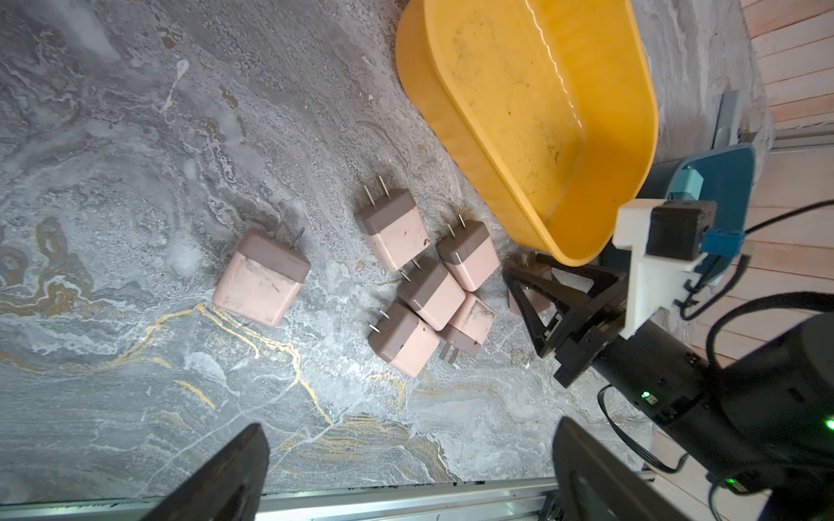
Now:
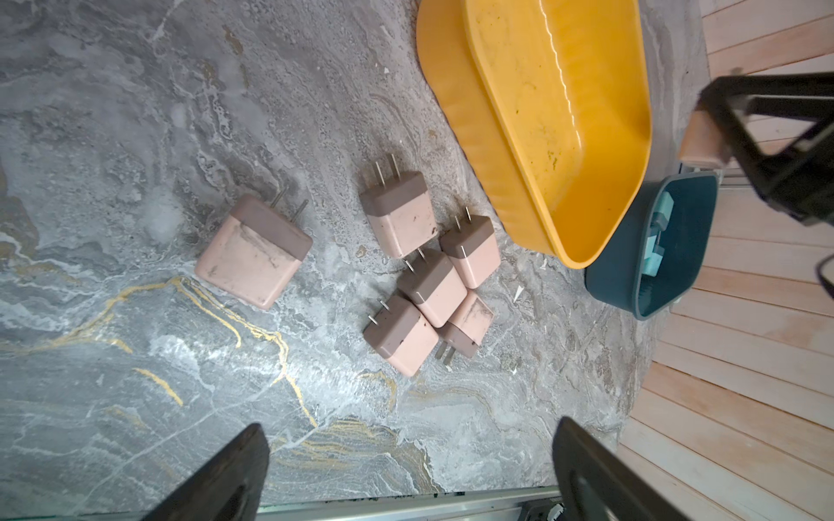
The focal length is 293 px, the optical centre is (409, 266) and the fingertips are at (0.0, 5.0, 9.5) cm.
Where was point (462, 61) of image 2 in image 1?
[435, 86]
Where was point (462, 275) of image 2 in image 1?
[459, 280]
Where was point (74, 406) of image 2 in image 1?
[132, 412]
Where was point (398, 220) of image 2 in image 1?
[389, 237]
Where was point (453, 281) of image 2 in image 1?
[450, 287]
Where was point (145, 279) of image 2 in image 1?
[176, 308]
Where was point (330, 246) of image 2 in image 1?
[330, 264]
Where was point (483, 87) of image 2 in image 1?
[456, 108]
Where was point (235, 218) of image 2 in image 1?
[240, 253]
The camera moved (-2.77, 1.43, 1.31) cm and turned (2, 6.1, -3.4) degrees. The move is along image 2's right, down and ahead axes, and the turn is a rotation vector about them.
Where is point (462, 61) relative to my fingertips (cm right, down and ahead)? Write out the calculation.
Match in image 1: (435, 86)
Lens distortion: small
Without the rotation = (435, 86) rotated by (-2, -6.1, 3.4) degrees = (414, 102)
Parallax in x = 414 - 462 = -48 px
Pixels from centre = 414 - 409 = 5 px
Depth = (focal length × move right - pixels from centre × move ahead) / parallax = (293 × (-2.77) - 5 × 1.31) / (-48) = (-811.61 - 6.55) / (-48) = -818.16 / (-48) = 17.0 cm
Right of the camera ≈ 3.1 cm
Down from the camera ≈ -11.1 cm
From the fingertips = (right, down, depth) - fingertips = (3.1, -11.1, 17.0) - (0.0, 5.0, 9.5) = (3.1, -16.1, 7.5) cm
If I closed now, would that point be between the fingertips? no
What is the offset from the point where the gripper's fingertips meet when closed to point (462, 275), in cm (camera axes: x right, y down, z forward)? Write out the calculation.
Match in image 1: (459, 280)
Lens distortion: small
Without the rotation = (459, 280) rotated by (-2, -6.1, 3.4) degrees = (426, 292)
Parallax in x = 426 - 462 = -36 px
Pixels from centre = 426 - 409 = 17 px
Depth = (focal length × move right - pixels from centre × move ahead) / parallax = (293 × (-2.77) - 17 × 1.31) / (-36) = (-811.61 - 22.27) / (-36) = -833.88 / (-36) = 23.2 cm
Right of the camera = (x - centre x) × depth / focal length = (462 - 409) × 23.2 / 293 = 4.2 cm
Down from the camera = (y - centre y) × depth / focal length = (275 - 266) × 23.2 / 293 = 0.7 cm
From the fingertips = (right, down, depth) - fingertips = (4.2, 0.7, 23.2) - (0.0, 5.0, 9.5) = (4.2, -4.3, 13.7) cm
If I closed now, would that point be between the fingertips? no
